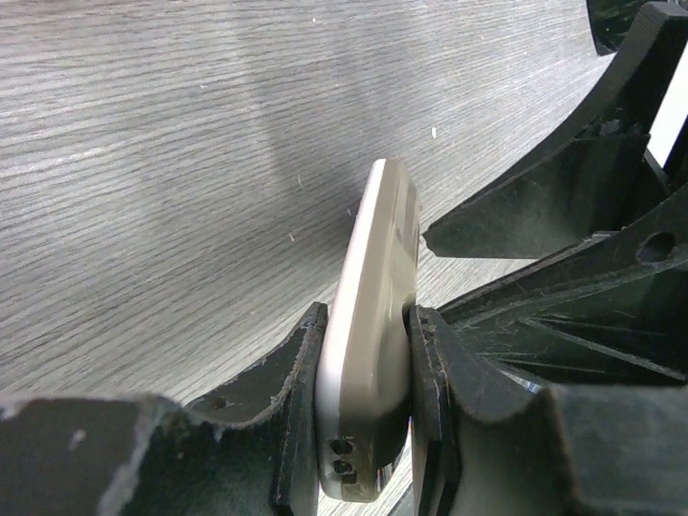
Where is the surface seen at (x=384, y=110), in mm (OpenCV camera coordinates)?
(19, -70, 218)

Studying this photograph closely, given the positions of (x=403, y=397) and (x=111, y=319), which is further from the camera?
(x=111, y=319)

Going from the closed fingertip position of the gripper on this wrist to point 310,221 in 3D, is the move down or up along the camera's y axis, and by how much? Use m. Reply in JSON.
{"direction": "up", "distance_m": 0.033}

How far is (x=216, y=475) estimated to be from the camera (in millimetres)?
48

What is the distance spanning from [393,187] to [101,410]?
0.146 metres

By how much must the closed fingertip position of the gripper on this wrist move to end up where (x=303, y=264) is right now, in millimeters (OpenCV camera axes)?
(-25, -16, 42)

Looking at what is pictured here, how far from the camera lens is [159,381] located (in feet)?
0.497

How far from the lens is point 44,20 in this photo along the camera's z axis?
12.0 centimetres

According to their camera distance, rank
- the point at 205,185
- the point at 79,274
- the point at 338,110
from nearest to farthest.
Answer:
the point at 79,274, the point at 205,185, the point at 338,110

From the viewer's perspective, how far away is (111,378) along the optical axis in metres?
0.140

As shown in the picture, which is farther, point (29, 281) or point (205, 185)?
point (205, 185)

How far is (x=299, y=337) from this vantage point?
0.379 feet

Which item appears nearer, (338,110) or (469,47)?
(338,110)

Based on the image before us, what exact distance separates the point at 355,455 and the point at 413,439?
0.066ft

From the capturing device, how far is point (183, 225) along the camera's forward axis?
15.2cm

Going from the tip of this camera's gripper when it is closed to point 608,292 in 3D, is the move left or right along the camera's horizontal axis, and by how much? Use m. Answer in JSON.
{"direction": "right", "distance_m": 0.068}

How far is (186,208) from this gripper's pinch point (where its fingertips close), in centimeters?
6.9

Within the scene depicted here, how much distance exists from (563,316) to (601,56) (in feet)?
1.497

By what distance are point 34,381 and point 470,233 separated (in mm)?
156

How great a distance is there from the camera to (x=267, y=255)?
0.177m

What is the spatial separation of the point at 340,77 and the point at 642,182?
127mm

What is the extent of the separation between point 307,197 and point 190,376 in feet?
0.262

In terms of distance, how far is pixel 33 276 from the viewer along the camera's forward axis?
124 mm

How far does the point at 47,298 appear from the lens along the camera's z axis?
0.127 metres

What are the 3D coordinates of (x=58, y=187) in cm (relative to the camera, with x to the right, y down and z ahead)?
(-7.4, -1.8, 12.6)

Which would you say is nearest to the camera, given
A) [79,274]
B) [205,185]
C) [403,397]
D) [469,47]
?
[403,397]

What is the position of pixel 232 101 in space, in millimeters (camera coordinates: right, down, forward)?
(-37, -53, 160)
